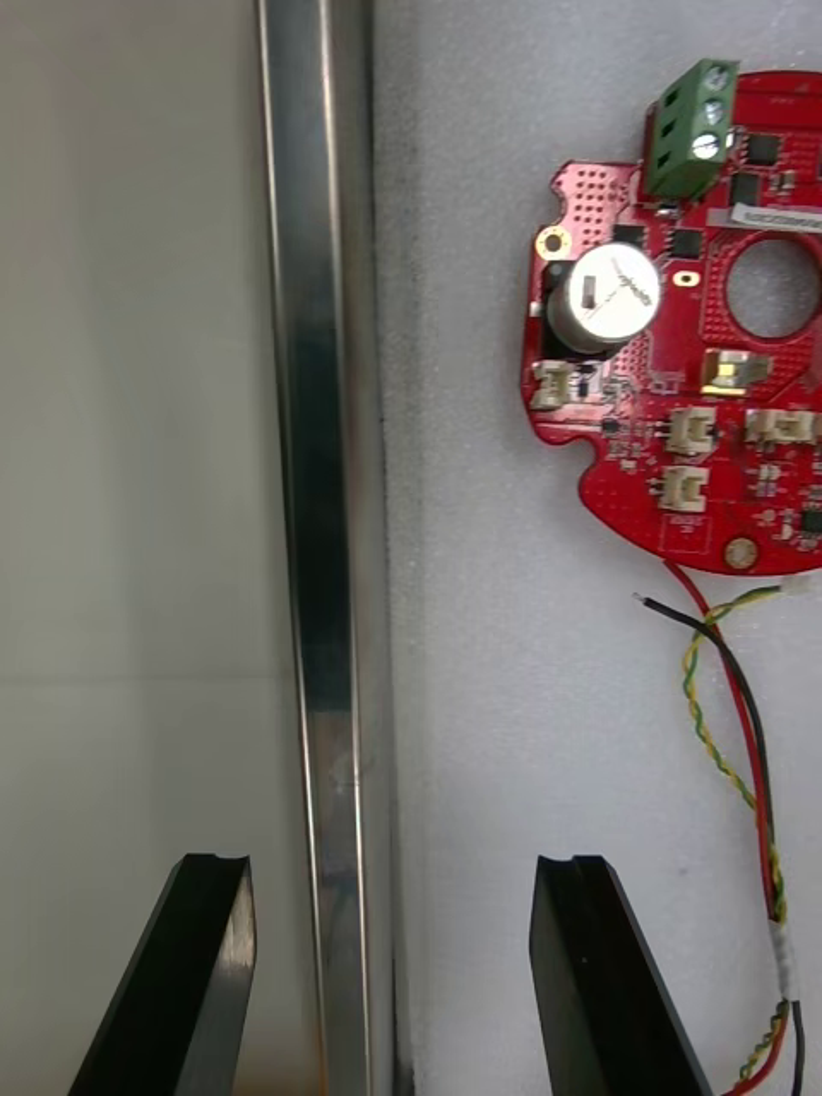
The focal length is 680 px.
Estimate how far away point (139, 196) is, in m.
0.128
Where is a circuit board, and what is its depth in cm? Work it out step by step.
Pixel: (692, 435)
Edges: (671, 86), (671, 560)
Apparent size = 560 − 86 = 474 px
Actual size ≈ 8.2 cm
Distance from the camera = focal length × actual size ÷ apparent size = 680 × 8.2 ÷ 474 = 11.8 cm
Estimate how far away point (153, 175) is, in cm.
12.7
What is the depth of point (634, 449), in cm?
12.6
